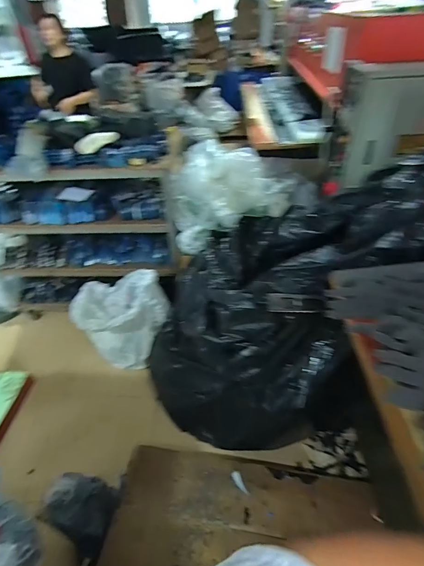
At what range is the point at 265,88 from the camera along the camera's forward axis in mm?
2420

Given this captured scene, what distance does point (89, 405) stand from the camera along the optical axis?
1652 millimetres

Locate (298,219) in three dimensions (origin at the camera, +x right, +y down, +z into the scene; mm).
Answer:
(307, -227, 1185)

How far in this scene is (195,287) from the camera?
1424 millimetres

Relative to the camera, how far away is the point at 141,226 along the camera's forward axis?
5.853ft

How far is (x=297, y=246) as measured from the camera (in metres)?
1.141

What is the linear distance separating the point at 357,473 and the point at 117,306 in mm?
1351

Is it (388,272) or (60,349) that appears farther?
(60,349)

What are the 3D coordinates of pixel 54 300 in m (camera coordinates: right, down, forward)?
(-1.043, 0.114, 2.173)

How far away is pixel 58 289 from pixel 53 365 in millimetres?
501

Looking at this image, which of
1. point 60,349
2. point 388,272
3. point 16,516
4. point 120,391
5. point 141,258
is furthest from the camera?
point 60,349

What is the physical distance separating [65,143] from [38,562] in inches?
65.10

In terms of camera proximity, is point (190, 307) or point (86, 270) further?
point (86, 270)

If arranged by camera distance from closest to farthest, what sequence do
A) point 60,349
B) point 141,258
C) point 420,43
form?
point 420,43
point 141,258
point 60,349

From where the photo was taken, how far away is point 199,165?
5.093 ft

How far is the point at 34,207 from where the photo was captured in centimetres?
163.6

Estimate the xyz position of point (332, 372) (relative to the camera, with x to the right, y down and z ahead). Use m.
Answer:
(0.603, 0.447, 1.675)

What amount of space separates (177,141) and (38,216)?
79.9 centimetres

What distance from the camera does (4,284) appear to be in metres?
2.046

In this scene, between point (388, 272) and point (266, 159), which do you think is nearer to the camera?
point (388, 272)

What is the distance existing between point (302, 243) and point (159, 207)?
0.848 metres

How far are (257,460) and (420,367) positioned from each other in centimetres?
105.0

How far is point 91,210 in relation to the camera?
165.1 cm
